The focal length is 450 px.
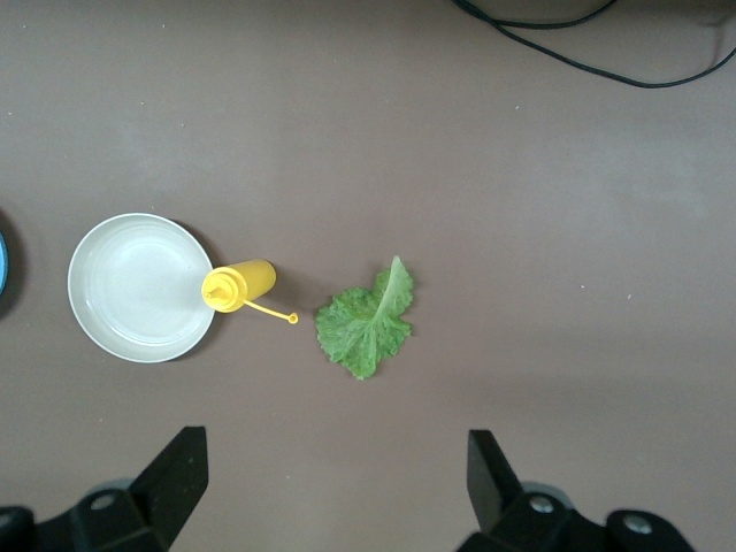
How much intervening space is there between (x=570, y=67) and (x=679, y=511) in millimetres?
632

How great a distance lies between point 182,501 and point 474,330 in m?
0.513

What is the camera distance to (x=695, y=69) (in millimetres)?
557

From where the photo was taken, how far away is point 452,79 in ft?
1.850

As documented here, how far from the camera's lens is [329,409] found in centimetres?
62.1

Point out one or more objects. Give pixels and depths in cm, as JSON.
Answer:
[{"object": "yellow squeeze bottle", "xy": [238, 286], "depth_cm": 45.4}, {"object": "lettuce leaf", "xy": [368, 323], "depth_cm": 58.7}]

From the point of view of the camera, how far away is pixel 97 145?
0.583 meters

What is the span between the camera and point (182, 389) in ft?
2.039

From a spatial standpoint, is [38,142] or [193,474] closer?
[193,474]

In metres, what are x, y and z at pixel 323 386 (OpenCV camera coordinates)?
(-0.065, 0.151, 0.618)

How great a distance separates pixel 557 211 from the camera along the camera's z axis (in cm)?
58.1

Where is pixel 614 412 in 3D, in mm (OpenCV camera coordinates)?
(339, 187, 613)

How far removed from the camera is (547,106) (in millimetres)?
565

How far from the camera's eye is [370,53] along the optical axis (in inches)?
22.12

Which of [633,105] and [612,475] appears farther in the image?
[612,475]

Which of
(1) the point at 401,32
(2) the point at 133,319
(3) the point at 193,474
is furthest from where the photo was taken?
(2) the point at 133,319

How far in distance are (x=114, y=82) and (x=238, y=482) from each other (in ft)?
1.873

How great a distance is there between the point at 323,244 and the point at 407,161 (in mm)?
154
